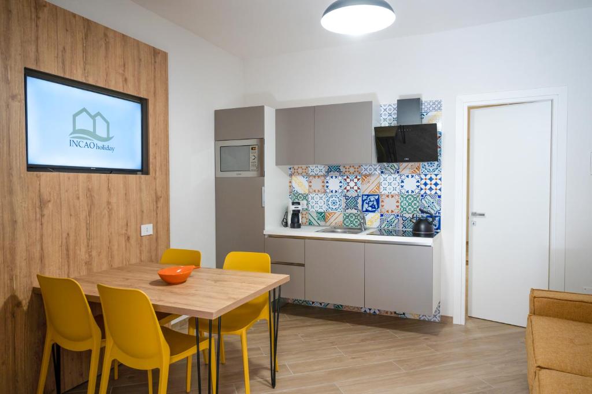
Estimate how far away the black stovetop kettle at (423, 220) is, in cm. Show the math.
Endpoints: (420, 208), (420, 235)
Actual size ~ 25.4 cm
Size in pixels = 235 - 208 = 27 px
Focal length ~ 400 px
Distance = focal length * actual size / size in pixels = 400 * 25.4 / 27 = 376.3 cm
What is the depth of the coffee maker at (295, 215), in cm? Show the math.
Endpoints: (295, 201), (295, 228)
Actual size ~ 29.5 cm
Size in pixels = 228 - 201 = 27 px
Distance = focal length * actual size / size in pixels = 400 * 29.5 / 27 = 437.0 cm
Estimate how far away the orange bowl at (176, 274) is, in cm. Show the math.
Endpoints: (158, 270), (195, 268)
Actual size ~ 22.4 cm
Size in pixels = sqrt((195 - 158)**2 + (270 - 268)**2) = 37 px
Distance = focal length * actual size / size in pixels = 400 * 22.4 / 37 = 242.2 cm
